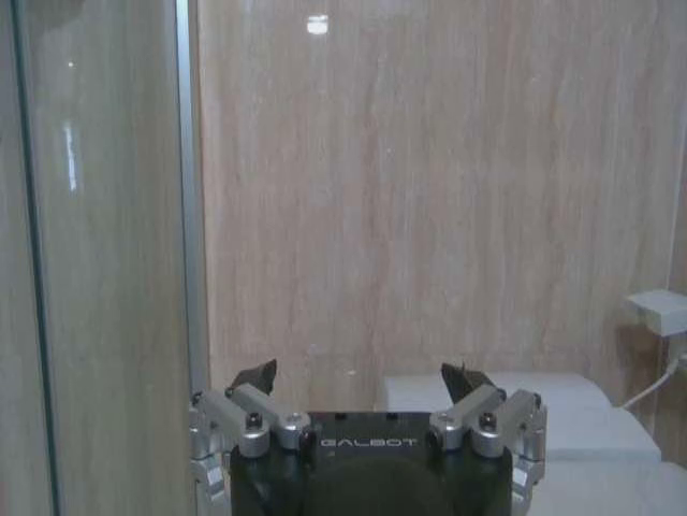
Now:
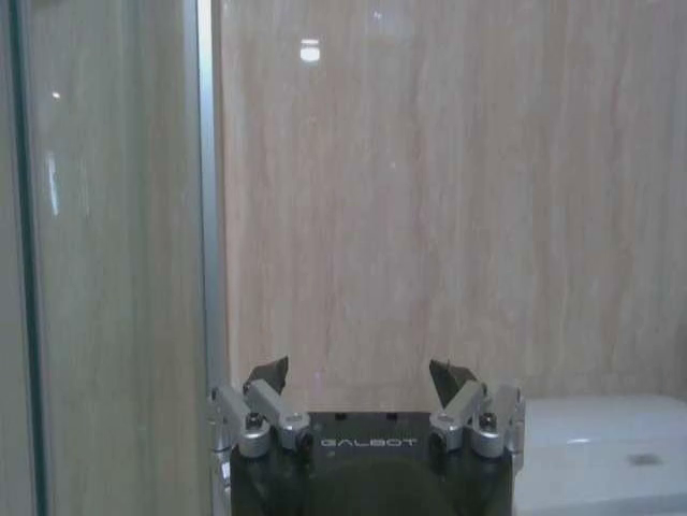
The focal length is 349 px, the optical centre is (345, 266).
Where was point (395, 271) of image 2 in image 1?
[350, 259]
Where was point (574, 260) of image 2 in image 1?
[512, 254]
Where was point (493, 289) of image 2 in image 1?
[437, 277]
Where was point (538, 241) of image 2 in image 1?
[479, 236]
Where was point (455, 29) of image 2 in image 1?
[407, 44]
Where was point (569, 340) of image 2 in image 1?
[505, 323]
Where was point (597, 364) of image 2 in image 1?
[530, 346]
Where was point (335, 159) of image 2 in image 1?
[298, 160]
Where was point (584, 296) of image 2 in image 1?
[520, 285]
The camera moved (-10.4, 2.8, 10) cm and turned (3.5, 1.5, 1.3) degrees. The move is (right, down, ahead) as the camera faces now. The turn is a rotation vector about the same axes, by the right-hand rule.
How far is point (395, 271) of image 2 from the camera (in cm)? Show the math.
In image 1: (350, 259)
Lens distortion: small
Without the rotation = (350, 259) rotated by (-3.5, -1.5, -1.3) degrees = (341, 280)
Shift in x = 341 - 395 = -54 px
Pixels from centre = 341 - 345 = -4 px
Depth = (focal length * move right - pixels from centre * move ahead) / shift = (349 * (-10.4) - (-4) * 10) / (-54) = (-3629.6 - (-40)) / (-54) = -3589.6 / (-54) = 66.5 cm
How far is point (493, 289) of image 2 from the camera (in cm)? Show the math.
In image 1: (437, 277)
Lens distortion: small
Without the rotation = (437, 277) rotated by (-3.5, -1.5, -1.3) degrees = (428, 296)
Shift in x = 428 - 493 = -65 px
Pixels from centre = 428 - 345 = 83 px
Depth = (focal length * move right - pixels from centre * move ahead) / shift = (349 * (-10.4) - 83 * 10) / (-65) = (-3629.6 - 830) / (-65) = -4459.6 / (-65) = 68.6 cm
